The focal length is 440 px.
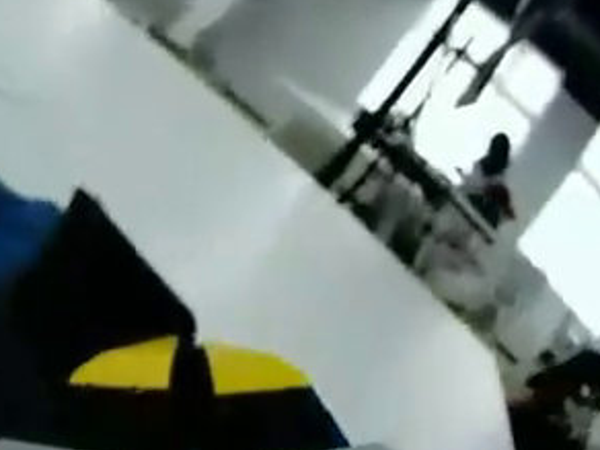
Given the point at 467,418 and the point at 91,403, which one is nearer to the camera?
the point at 91,403

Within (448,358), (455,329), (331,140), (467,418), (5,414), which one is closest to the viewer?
(5,414)

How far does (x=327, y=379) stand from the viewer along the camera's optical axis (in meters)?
0.277

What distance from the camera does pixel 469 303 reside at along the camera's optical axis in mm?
2724

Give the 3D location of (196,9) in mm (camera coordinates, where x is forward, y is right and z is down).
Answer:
(3637, -905, -2007)

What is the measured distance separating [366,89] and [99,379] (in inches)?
180.75

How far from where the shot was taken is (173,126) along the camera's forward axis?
0.446 metres

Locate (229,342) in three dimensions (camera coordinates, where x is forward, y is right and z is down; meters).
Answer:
(0.237, -0.037, 0.066)

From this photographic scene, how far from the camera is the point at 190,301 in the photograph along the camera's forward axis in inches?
9.42

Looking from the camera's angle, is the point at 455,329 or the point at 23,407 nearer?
the point at 23,407

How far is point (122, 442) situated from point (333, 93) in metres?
4.605

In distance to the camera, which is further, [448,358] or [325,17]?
[325,17]

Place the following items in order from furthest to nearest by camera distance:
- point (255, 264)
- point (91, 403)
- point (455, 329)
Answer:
point (455, 329) > point (255, 264) > point (91, 403)

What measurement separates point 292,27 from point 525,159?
289.5cm

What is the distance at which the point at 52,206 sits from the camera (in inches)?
7.94

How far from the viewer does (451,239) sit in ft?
8.708

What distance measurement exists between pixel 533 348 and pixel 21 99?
5.140 m

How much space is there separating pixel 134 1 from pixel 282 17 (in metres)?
2.447

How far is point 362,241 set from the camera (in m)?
0.615

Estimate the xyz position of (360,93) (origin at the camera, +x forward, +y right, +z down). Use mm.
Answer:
(4398, 668, -1330)

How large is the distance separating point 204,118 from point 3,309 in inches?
17.97

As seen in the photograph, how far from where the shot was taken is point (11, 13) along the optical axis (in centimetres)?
36.8

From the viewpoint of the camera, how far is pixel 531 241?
426.4 centimetres
